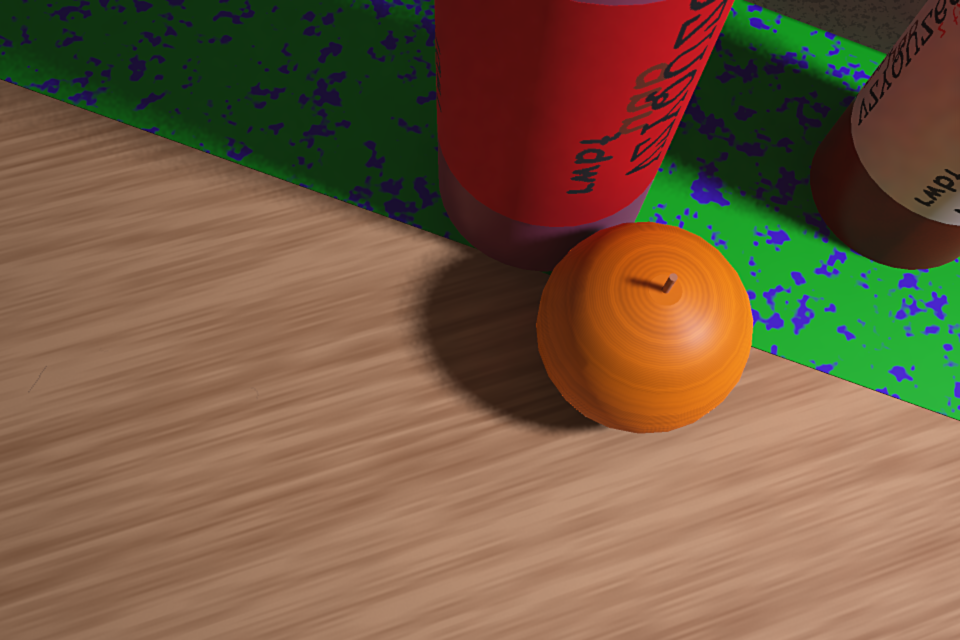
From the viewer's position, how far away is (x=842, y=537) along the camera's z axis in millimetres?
311

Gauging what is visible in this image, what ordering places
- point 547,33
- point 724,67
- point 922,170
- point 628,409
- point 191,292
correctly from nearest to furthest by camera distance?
1. point 547,33
2. point 628,409
3. point 922,170
4. point 191,292
5. point 724,67

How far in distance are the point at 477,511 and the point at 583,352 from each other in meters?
0.079

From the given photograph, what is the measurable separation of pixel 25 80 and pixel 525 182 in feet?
0.782

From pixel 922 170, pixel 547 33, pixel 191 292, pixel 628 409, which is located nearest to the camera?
pixel 547 33

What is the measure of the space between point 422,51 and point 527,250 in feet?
0.385

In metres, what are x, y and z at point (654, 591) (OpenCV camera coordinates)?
(0.063, 0.098, 0.302)

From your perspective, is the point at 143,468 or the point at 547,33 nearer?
the point at 547,33

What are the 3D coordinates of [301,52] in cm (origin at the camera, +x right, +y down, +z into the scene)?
(-8.0, -12.0, 37.8)

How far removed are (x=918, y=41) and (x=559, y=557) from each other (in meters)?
0.215

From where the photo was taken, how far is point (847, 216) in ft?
1.121

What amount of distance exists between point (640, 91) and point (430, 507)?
0.542ft

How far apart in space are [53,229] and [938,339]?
363 millimetres

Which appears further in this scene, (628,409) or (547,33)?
(628,409)

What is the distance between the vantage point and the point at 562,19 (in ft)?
0.674

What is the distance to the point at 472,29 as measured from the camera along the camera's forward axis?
228mm

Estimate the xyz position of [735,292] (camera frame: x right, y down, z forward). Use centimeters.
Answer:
(8.4, -0.9, 27.7)

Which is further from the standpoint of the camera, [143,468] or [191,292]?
[191,292]

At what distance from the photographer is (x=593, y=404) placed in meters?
0.281

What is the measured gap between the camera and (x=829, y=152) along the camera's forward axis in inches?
13.60

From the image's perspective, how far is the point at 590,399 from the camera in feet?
0.918

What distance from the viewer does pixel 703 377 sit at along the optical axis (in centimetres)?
26.9

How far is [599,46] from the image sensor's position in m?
0.212
